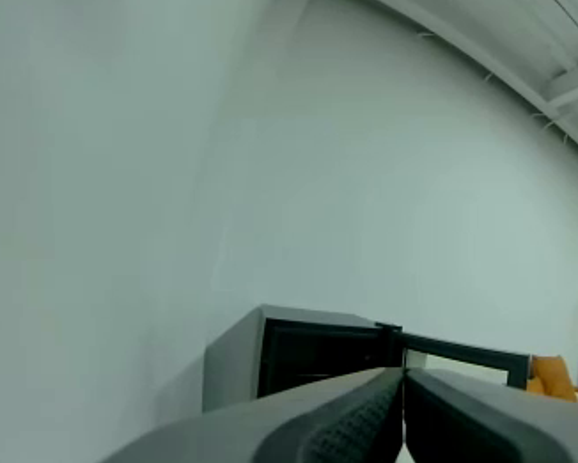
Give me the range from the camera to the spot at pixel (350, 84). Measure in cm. 128.6 cm.
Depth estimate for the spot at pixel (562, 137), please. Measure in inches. 60.2 in.
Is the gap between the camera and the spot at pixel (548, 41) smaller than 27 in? No.
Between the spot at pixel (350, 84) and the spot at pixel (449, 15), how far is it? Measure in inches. 38.2 in.
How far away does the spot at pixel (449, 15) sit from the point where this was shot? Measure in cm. 127.0 cm.
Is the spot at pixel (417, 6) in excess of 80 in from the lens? No.
